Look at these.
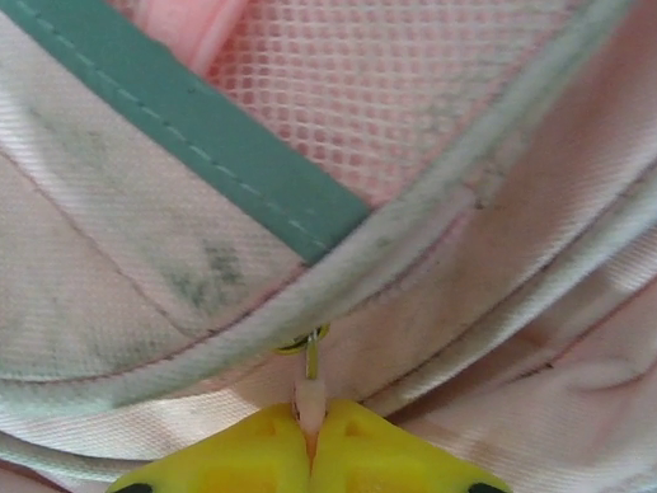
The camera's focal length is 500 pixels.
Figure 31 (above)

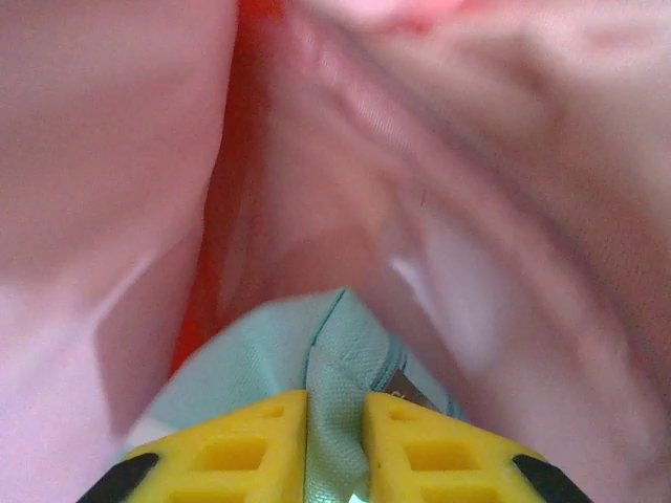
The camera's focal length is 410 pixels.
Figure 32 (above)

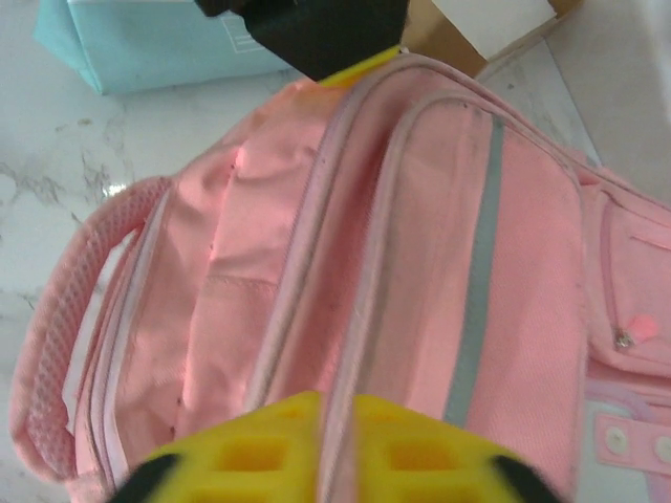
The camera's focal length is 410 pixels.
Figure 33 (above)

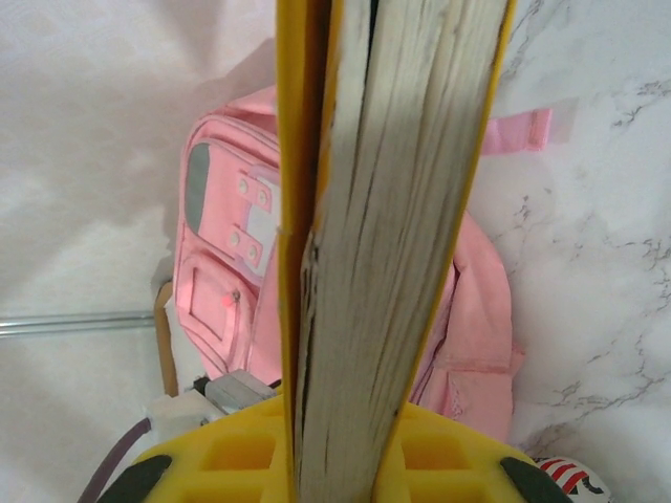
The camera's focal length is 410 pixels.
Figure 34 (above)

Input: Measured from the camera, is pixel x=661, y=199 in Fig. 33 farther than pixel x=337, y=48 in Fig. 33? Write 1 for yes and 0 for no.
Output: 1
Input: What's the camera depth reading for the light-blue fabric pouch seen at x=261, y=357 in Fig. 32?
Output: 0.098 m.
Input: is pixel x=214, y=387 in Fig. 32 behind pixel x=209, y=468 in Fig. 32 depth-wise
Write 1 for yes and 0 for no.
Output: 1
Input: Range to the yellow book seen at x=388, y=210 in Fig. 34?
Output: 0.053 m.
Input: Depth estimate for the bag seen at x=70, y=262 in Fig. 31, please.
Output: 0.076 m.
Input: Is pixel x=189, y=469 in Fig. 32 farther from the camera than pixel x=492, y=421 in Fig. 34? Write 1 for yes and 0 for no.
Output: 0
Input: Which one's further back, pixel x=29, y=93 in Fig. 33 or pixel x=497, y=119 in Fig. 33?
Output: Pixel x=29, y=93 in Fig. 33.
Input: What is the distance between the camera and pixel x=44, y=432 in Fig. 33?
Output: 0.144 m.
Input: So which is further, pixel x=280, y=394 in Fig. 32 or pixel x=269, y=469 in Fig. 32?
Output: Pixel x=280, y=394 in Fig. 32.
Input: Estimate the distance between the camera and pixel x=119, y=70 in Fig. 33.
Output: 0.247 m.
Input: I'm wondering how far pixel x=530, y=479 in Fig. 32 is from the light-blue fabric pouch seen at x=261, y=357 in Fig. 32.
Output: 0.061 m.
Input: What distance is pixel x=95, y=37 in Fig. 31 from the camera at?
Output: 0.069 m.
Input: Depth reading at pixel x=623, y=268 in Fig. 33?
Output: 0.253 m.
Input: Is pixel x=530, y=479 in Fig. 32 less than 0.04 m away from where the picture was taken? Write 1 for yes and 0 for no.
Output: 0
